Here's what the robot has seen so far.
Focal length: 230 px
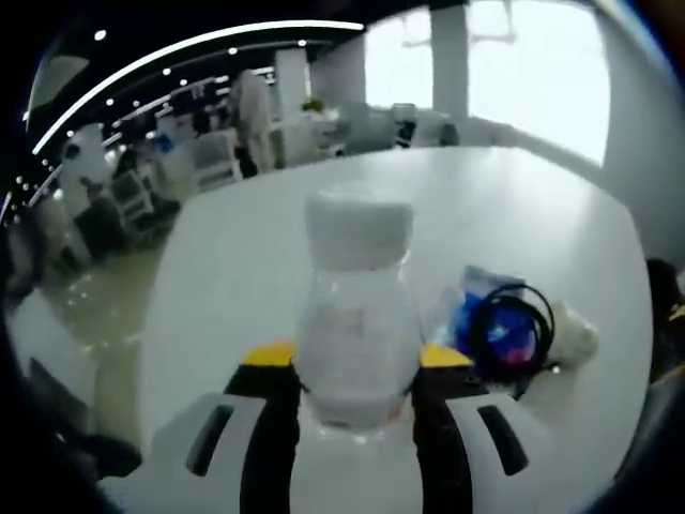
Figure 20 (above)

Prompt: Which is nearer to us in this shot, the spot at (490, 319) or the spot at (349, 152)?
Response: the spot at (490, 319)

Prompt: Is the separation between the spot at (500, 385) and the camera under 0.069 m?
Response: no

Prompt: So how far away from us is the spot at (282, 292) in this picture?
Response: 0.31 m

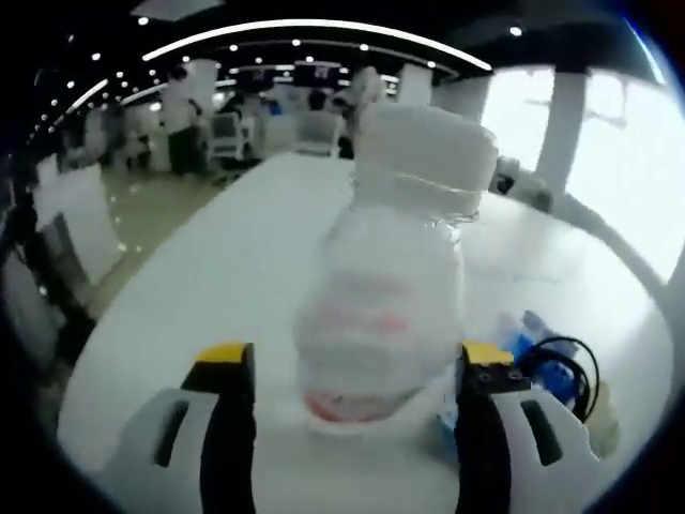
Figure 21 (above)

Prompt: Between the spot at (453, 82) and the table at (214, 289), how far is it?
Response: 6.14 m

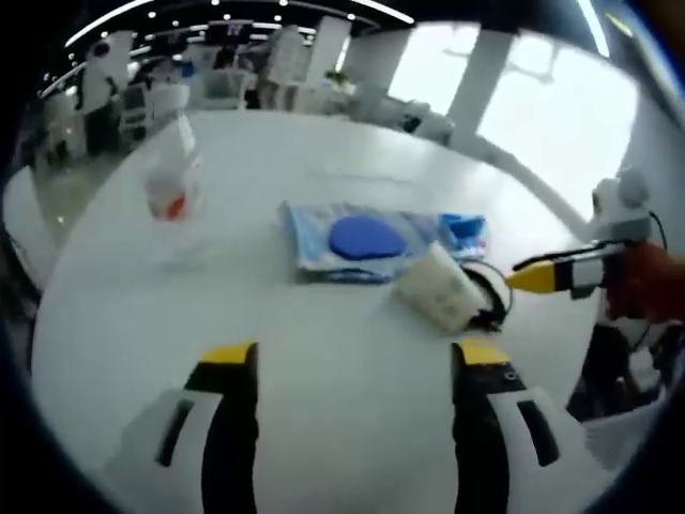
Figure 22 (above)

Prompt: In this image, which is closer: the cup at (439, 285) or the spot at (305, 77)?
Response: the cup at (439, 285)

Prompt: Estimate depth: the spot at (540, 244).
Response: 0.56 m

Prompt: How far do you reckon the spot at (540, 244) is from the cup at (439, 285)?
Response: 0.66 m

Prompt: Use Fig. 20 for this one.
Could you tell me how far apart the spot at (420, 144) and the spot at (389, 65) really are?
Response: 2.37 m

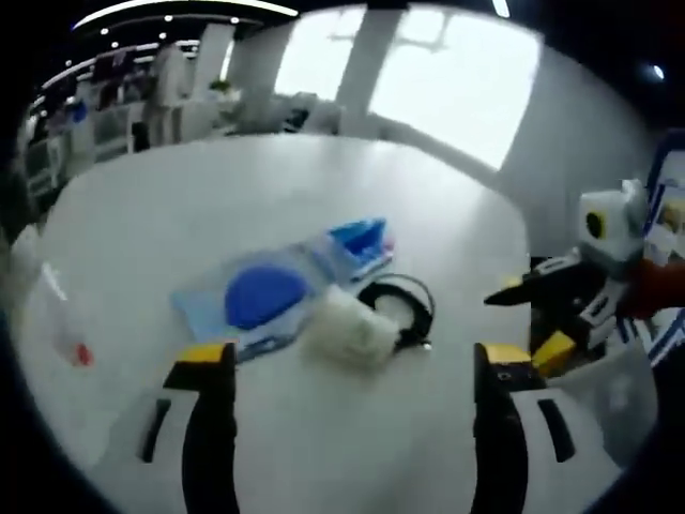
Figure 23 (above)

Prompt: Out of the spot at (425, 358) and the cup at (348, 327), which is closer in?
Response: the cup at (348, 327)

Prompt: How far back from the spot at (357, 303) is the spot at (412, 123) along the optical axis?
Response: 1.95 m

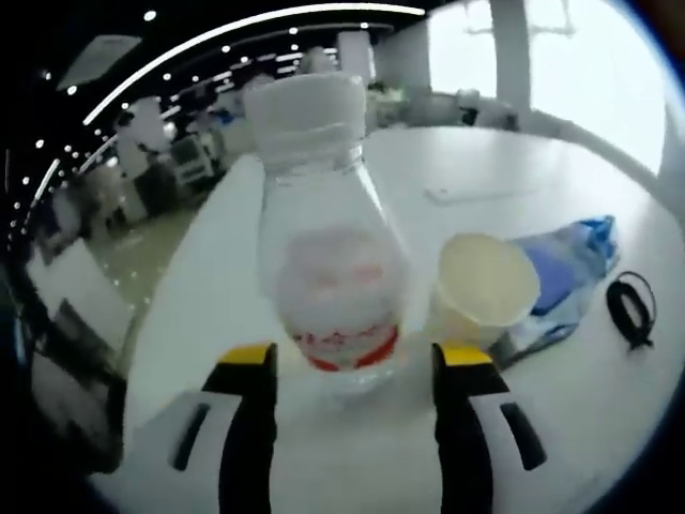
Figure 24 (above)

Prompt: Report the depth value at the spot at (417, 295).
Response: 0.20 m

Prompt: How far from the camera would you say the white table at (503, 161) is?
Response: 0.48 m

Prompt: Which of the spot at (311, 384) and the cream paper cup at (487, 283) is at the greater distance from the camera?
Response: the spot at (311, 384)

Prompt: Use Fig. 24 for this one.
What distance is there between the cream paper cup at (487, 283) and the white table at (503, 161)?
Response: 0.57 m

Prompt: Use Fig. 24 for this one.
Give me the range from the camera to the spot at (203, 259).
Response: 0.28 m

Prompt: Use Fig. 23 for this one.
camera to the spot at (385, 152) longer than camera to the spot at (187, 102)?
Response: no

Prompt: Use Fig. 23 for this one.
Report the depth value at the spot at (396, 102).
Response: 2.18 m

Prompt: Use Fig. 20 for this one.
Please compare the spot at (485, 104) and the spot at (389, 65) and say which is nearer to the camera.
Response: the spot at (485, 104)

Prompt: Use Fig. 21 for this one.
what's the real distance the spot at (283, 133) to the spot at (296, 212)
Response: 3.21 m

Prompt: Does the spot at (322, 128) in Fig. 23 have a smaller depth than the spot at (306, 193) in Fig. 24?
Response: no

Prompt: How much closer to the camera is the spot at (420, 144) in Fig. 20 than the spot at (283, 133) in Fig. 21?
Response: 0.99 m

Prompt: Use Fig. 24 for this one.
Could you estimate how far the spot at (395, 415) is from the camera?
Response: 0.12 m

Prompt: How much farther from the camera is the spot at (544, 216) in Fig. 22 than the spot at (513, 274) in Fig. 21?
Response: 0.61 m

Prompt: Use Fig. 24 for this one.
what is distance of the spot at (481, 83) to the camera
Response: 2.14 m

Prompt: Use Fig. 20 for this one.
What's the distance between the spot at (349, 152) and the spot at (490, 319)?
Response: 1.97 m

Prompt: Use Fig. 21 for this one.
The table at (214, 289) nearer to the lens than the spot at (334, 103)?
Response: yes

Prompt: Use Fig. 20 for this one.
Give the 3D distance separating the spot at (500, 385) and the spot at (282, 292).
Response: 0.30 m

